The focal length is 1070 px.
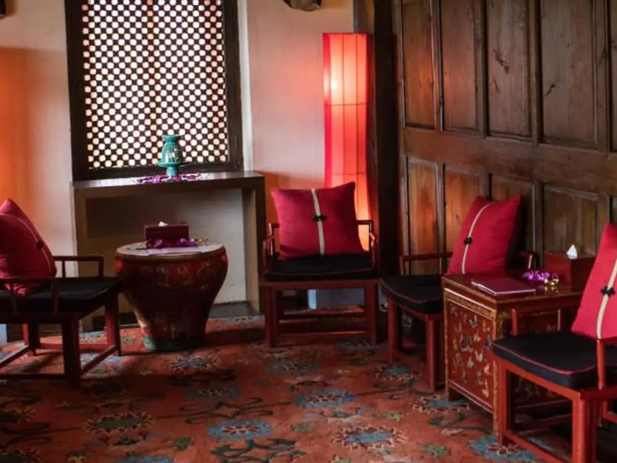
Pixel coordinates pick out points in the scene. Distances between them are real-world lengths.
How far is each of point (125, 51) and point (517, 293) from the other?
374 cm

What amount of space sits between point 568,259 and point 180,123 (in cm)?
357

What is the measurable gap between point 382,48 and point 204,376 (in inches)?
92.7

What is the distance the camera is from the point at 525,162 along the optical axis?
5150 mm

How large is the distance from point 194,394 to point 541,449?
6.22ft

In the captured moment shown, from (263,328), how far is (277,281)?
0.80 m

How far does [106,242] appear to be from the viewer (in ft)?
24.0

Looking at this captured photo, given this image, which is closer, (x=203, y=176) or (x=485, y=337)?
(x=485, y=337)

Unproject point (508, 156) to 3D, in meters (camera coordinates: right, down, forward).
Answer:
(1.00, -0.38, 5.32)

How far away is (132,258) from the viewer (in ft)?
19.9

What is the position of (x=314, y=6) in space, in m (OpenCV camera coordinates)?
(0.04, -1.52, 7.21)

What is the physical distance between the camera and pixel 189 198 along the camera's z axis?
290 inches

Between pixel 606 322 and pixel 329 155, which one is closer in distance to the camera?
pixel 606 322

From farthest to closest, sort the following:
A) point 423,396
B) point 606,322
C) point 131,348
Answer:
1. point 131,348
2. point 423,396
3. point 606,322

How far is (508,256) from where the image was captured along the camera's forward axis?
5168 mm

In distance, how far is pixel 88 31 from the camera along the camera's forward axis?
7.12 m

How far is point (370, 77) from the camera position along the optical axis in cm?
674

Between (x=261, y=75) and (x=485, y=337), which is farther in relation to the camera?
(x=261, y=75)

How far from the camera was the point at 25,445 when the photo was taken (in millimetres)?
4823

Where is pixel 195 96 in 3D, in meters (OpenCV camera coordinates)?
(-0.76, -0.91, 7.38)

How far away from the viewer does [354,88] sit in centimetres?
664

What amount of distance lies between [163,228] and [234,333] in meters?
0.78

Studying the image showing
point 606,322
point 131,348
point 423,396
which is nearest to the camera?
point 606,322
